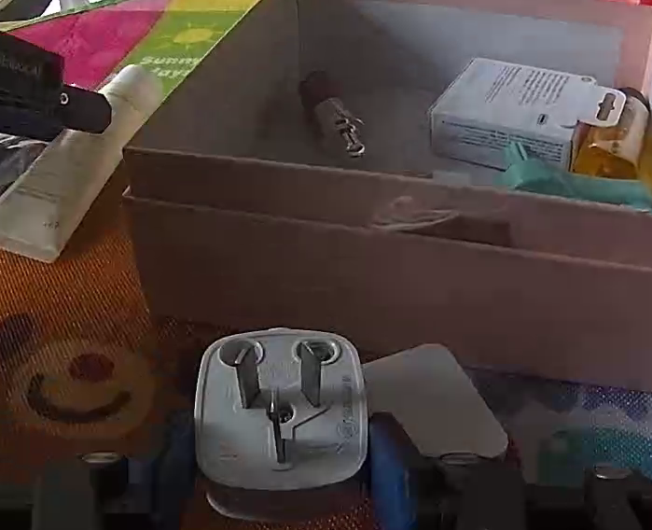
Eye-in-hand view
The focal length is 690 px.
Q1. Measured from the camera, is the white plug adapter at column 281, row 422 farther than the pink box at column 447, row 286? (Y/N)
A1. N

Q2. Please report the distance between the lens and the spot at pixel column 242, row 420. In mm, please.
A2. About 128 mm

Q3. Check if the spot at pixel column 162, row 495 is closer to camera than the spot at pixel column 122, row 386. (Y/N)
A3. Y

Q4. From the camera, how far is the spot at pixel column 216, row 445? In mm, please.
A4. About 124 mm

Q5. Give an estimate of the distance between the white plug adapter at column 281, row 422 and the pink box at column 447, row 286. In mm, please.
A5. About 91 mm

